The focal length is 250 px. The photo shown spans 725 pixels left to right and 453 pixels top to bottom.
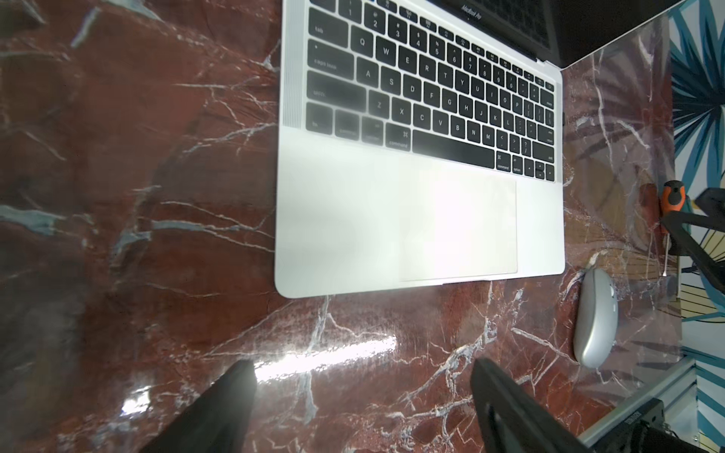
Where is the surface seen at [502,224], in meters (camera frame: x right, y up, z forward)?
(0.129, 0.001, 0.232)

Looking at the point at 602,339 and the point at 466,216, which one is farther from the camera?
the point at 602,339

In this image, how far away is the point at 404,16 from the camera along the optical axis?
18.7cm

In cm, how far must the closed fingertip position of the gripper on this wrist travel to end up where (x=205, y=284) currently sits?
9.4

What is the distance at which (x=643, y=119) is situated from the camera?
16.56 inches

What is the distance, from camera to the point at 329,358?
164mm

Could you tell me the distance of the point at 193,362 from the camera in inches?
5.15

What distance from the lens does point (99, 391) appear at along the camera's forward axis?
114mm

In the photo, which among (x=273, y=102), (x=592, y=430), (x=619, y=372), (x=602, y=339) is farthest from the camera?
(x=619, y=372)

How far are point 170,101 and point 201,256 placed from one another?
76mm

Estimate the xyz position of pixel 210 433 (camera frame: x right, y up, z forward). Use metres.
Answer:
(-0.041, -0.053, 0.069)

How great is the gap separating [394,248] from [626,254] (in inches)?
16.58

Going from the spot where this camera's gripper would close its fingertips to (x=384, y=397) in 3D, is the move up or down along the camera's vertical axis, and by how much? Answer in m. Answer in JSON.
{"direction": "down", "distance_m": 0.066}

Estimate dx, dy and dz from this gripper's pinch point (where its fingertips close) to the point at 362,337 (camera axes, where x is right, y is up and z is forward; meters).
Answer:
(0.001, -0.022, 0.080)

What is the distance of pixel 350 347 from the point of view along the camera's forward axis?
171 mm

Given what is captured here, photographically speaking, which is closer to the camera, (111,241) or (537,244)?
(111,241)

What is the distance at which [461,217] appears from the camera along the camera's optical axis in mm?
210

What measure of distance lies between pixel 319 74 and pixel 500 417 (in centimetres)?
17.6

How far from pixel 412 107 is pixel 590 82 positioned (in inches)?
12.65

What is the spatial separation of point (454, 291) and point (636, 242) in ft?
1.29

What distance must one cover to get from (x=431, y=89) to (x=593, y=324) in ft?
1.02

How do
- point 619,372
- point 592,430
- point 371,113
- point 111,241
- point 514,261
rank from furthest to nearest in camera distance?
point 619,372 → point 592,430 → point 514,261 → point 371,113 → point 111,241

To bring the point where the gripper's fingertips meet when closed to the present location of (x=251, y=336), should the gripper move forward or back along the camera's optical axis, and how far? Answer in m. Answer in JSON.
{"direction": "forward", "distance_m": 0.048}

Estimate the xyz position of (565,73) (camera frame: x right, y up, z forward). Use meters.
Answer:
(0.249, 0.174, 0.309)

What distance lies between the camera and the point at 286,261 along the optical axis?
145mm

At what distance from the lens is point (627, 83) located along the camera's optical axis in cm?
39.4
